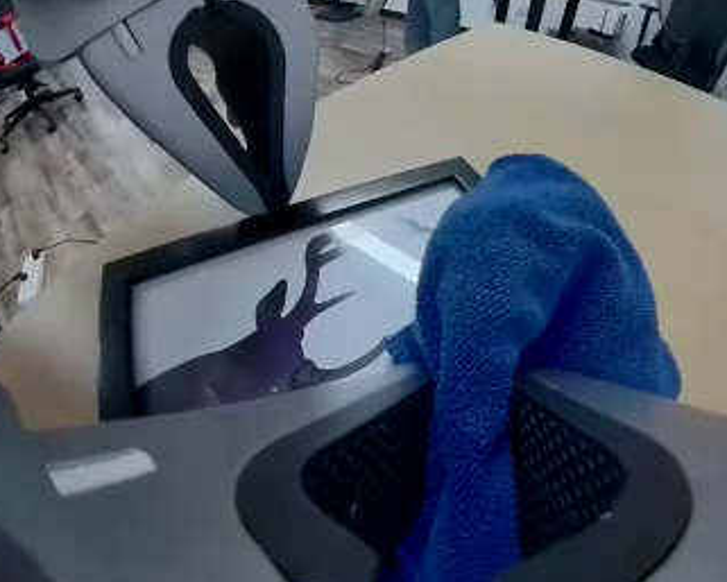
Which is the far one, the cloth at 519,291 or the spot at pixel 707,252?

the spot at pixel 707,252

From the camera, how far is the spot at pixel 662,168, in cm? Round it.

19 centimeters

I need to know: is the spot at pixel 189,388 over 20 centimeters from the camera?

no

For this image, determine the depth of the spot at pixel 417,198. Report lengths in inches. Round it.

7 inches

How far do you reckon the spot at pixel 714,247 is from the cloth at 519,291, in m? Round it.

0.19 meters

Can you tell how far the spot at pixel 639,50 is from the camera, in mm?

1261 millimeters

